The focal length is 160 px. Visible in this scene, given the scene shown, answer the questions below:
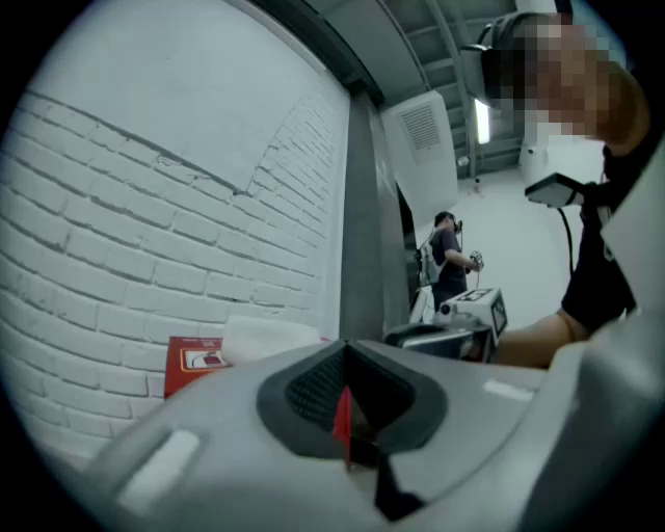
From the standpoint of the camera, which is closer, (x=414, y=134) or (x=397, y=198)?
(x=397, y=198)

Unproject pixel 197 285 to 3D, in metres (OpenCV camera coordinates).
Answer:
(-0.333, 0.051, 0.300)

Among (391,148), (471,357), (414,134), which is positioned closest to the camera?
(471,357)

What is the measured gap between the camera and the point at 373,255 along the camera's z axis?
2.030 ft

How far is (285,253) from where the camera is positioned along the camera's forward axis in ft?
1.709

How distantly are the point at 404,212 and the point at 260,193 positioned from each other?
3.039 meters

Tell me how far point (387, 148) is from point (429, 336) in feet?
4.908

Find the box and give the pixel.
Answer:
(195, 358)

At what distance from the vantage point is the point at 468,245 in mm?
2209

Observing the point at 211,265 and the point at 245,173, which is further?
the point at 245,173

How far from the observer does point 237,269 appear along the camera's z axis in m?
0.386

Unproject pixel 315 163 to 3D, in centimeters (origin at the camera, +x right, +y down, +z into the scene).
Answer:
(-11.0, -50.8, 70.8)

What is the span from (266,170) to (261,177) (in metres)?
0.040

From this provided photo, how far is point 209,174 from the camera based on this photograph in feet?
1.084

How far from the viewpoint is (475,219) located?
2.192 meters

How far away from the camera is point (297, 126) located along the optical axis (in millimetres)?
630

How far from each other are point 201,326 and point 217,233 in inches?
9.45

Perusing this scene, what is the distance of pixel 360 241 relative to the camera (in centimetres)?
67.5
